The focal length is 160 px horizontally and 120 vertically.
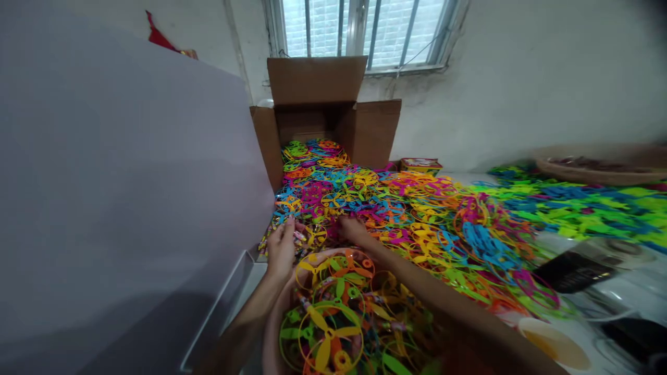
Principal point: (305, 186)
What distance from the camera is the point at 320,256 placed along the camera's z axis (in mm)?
395

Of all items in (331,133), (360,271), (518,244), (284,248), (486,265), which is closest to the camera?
(284,248)

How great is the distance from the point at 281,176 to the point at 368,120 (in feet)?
1.59

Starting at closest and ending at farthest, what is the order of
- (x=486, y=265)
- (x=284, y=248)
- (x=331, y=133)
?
(x=284, y=248) → (x=486, y=265) → (x=331, y=133)

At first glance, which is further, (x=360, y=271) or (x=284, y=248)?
(x=360, y=271)

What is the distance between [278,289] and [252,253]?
0.787 ft

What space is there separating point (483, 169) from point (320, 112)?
1204 mm

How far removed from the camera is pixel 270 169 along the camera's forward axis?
67.3 centimetres

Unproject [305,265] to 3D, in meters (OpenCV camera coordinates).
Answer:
(0.000, 0.234, 0.366)

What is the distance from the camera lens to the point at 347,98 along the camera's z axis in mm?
638

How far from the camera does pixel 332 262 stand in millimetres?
375

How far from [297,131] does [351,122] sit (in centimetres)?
38.8

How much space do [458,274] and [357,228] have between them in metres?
0.28

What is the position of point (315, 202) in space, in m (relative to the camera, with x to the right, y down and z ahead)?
(0.038, 0.088, 0.672)

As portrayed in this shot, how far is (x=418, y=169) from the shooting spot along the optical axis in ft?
3.24

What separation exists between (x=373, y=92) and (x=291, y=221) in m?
1.05

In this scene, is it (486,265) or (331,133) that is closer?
(486,265)

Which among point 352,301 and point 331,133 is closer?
point 352,301

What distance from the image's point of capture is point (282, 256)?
0.941 ft

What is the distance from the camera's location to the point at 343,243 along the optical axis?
518mm

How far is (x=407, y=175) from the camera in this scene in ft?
2.27

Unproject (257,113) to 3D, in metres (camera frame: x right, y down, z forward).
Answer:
(-0.162, -0.323, 0.552)

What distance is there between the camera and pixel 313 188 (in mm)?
710
